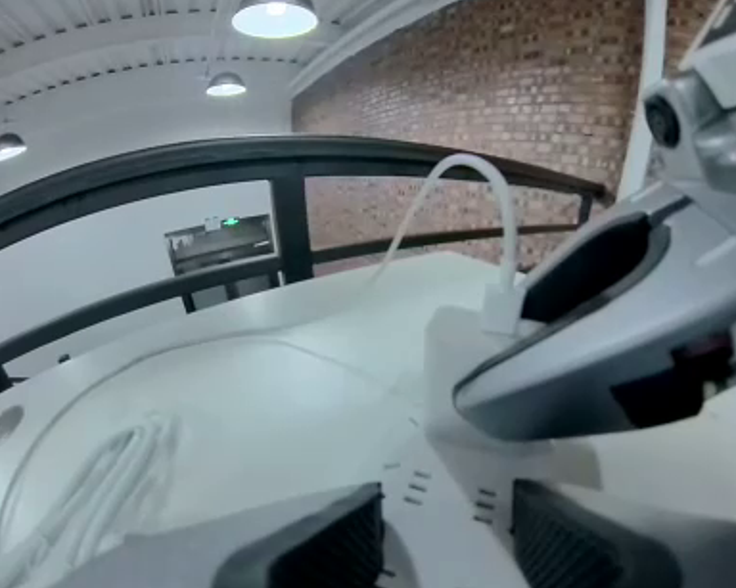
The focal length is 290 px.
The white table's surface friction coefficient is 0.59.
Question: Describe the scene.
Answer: A white tabletop holds white cables and a white block with a cable plugged into it, with a grey and black robotic gripper reaching in from the right. Two dark ridged fingers show at the bottom edge. Behind the table are a black railing, a brick wall, a white wall and hanging ceiling lamps.

Question: How far apart are the surface at (x=271, y=384) and the surface at (x=284, y=125) in real space, point to point? A rough figure will do.
Answer: 5.5 m

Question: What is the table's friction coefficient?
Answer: 0.59

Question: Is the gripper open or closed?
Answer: It is open.

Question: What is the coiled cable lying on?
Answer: The coiled white cable is lying on the white table.

